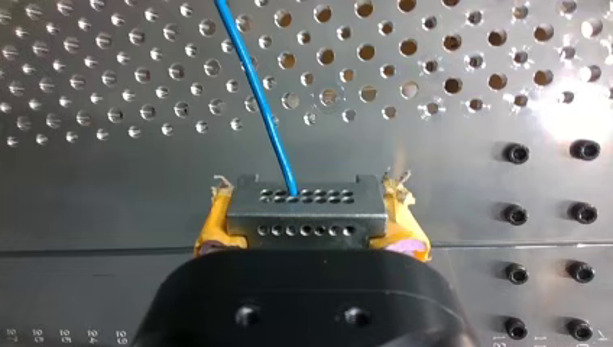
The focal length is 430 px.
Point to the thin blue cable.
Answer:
(259,100)

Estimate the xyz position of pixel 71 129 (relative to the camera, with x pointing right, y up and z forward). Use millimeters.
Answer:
(-134, 28, 249)

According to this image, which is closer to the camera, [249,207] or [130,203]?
[249,207]

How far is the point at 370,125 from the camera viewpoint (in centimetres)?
22.0

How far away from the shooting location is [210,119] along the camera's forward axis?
0.767 feet

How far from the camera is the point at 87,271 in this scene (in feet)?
0.870

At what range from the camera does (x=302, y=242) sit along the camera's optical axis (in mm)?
121

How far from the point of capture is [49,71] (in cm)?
24.5

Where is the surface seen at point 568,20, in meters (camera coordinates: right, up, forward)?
(0.119, 0.071, 0.196)

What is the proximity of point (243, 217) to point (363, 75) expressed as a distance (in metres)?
0.124

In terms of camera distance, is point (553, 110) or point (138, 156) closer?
point (553, 110)

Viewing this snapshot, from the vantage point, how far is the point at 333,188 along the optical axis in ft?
0.420

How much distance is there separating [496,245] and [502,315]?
3.8 cm

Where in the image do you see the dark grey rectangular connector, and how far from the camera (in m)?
[302, 220], 0.118 m

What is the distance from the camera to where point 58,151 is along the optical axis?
0.253 m

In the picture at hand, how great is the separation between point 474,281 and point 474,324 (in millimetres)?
24

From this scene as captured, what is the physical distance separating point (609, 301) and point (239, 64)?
22.2cm

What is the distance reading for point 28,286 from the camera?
27.5cm

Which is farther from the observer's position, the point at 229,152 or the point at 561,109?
the point at 229,152
